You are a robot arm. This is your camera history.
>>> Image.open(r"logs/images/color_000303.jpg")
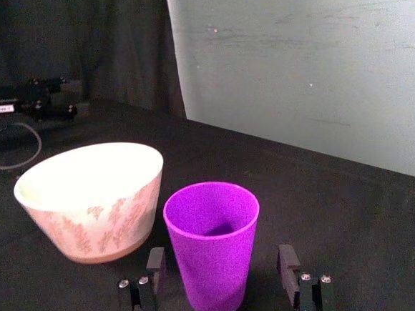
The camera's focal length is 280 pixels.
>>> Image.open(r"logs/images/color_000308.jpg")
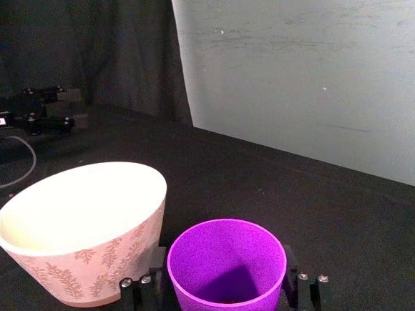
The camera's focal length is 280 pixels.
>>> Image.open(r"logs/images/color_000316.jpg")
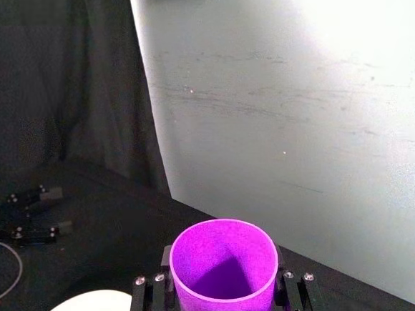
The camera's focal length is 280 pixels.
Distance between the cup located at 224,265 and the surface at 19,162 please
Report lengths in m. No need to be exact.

Approx. 0.86 m.

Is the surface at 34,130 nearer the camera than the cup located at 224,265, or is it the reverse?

The cup located at 224,265.

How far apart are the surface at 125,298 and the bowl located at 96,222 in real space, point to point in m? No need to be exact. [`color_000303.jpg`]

Approx. 0.10 m.

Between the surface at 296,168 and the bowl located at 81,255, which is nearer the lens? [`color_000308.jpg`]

The bowl located at 81,255.

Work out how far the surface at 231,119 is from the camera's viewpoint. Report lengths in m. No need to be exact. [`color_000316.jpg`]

Approx. 0.83 m.

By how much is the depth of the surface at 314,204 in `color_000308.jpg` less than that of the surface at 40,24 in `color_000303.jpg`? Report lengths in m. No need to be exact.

0.43 m.

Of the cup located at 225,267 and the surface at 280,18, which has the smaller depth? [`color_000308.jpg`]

The cup located at 225,267.

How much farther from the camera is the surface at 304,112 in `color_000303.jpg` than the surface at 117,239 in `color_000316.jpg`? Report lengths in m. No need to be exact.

0.22 m.

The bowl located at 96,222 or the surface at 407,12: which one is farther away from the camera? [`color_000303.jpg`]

The surface at 407,12.

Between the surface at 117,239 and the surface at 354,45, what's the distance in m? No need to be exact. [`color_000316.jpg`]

Approx. 0.61 m.

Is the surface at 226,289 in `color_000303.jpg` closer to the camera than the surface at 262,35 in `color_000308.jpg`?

Yes.

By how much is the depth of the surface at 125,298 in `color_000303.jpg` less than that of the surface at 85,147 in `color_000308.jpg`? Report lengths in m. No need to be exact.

0.42 m.

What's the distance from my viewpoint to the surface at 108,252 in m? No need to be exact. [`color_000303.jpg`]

Approx. 0.24 m.

